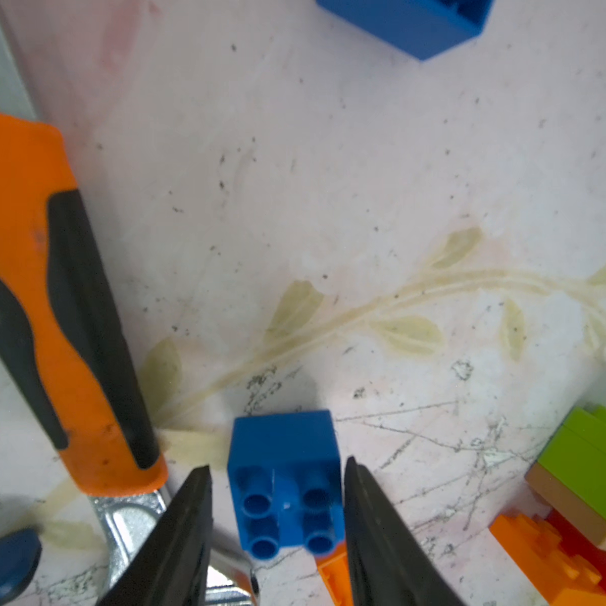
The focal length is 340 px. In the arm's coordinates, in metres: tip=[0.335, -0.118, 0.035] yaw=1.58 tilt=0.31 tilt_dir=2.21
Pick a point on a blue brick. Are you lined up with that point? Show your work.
Blue brick: at (284, 455)
Going straight down, the gripper lands at: (279, 487)
Error right in the image ≈ 0.002 m
Error up in the image ≈ 0.008 m
Image right, in the arm's axes = (cos(yaw), sin(yaw)) = (cos(1.58), sin(1.58)) = (-0.009, 1.000)
Image up, in the arm's axes = (-sin(yaw), cos(yaw)) = (-1.000, -0.009)
Move = error right · image right + error up · image up = 0.002 · (-0.009, 1.000) + 0.008 · (-1.000, -0.009) = (-0.008, 0.002) m
Target = tip + move = (0.335, -0.118) + (-0.008, 0.002) = (0.327, -0.116) m
Distance to move = √((-0.008)² + 0.002²) = 0.008 m
Lined up (within 0.02 m)? 0.008 < 0.02, so yes
